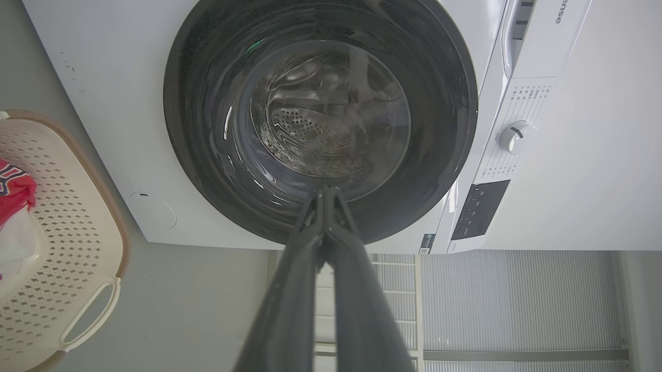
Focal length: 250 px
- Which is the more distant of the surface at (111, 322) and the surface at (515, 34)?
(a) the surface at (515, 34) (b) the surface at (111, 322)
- (b) the surface at (111, 322)
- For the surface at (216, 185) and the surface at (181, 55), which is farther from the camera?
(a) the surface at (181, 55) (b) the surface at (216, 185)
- (b) the surface at (216, 185)
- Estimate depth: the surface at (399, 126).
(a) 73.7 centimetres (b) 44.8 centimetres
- (b) 44.8 centimetres
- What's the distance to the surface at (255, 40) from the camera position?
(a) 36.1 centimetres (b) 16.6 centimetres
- (a) 36.1 centimetres
